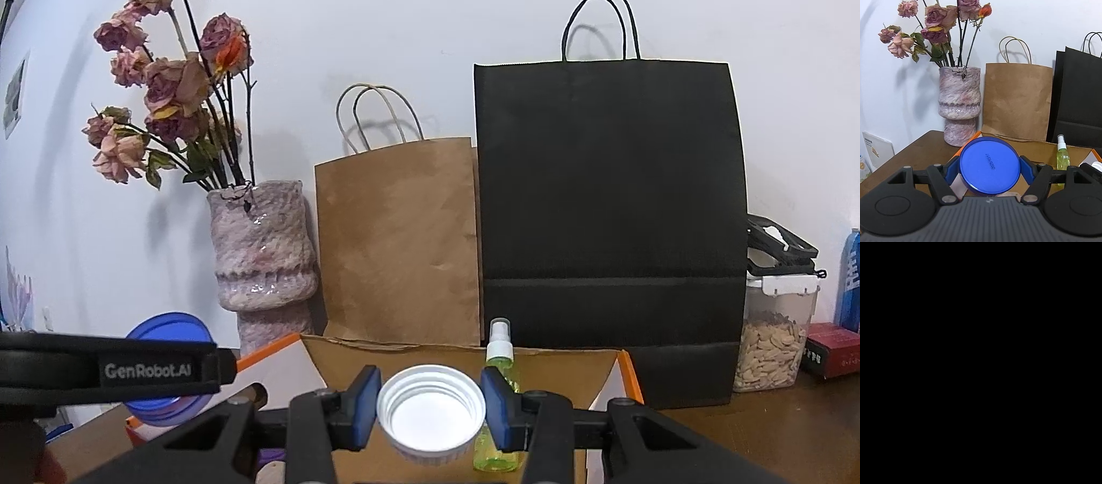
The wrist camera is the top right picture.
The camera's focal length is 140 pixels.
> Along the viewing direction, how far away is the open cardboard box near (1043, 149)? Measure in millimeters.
roughly 335 millimetres
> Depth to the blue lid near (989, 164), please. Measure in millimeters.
roughly 133 millimetres
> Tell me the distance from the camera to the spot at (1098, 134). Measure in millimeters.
roughly 294 millimetres
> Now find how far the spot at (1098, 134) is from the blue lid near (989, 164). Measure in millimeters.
roughly 370 millimetres
